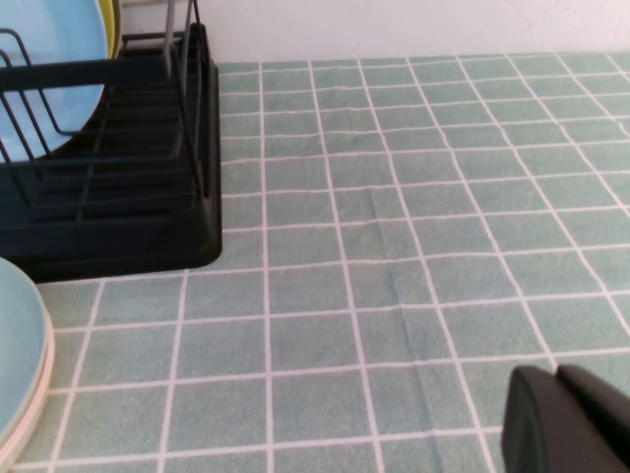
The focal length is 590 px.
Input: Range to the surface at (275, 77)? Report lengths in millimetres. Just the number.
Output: 577
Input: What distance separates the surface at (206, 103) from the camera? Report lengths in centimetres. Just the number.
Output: 48.8
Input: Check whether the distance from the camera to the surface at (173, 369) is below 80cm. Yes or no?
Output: yes
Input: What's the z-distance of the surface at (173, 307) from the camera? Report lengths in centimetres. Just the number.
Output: 36.4
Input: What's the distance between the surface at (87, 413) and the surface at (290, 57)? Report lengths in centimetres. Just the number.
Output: 40.9
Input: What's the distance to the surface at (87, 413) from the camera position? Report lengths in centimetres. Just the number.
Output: 31.2
